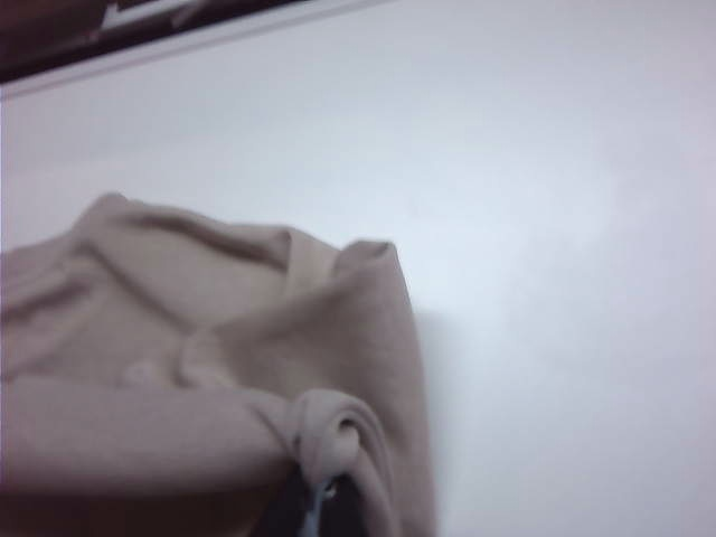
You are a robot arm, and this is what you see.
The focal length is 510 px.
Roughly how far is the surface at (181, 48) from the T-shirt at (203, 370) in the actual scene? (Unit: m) approx 0.220 metres
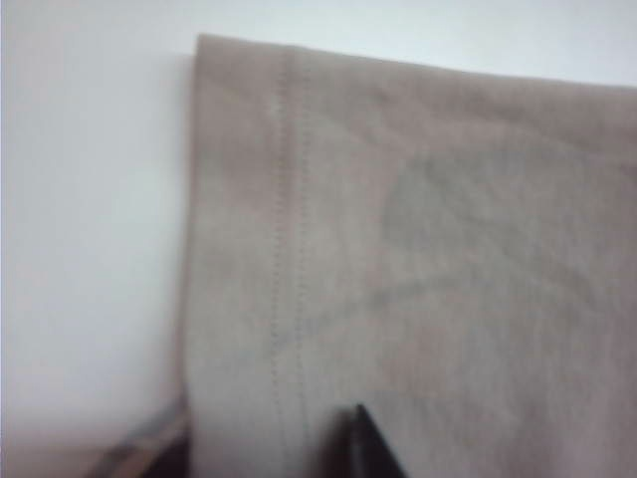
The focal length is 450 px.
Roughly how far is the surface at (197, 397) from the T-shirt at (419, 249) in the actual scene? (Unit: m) approx 0.064 metres
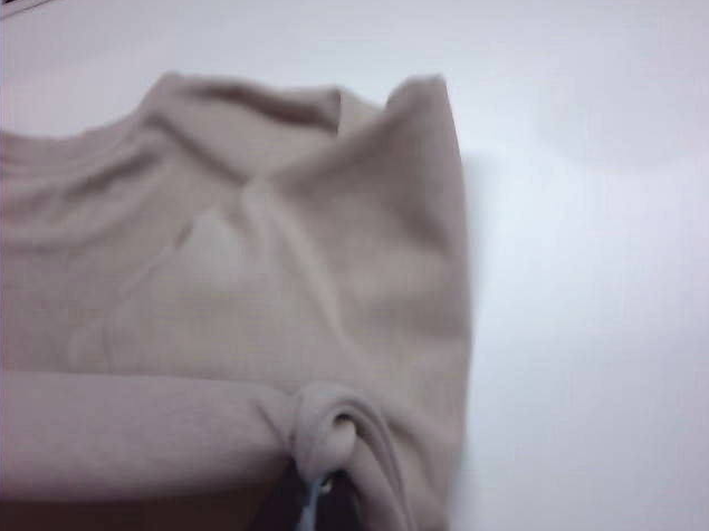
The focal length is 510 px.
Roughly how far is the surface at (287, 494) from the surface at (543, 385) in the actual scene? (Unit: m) approx 0.140 metres
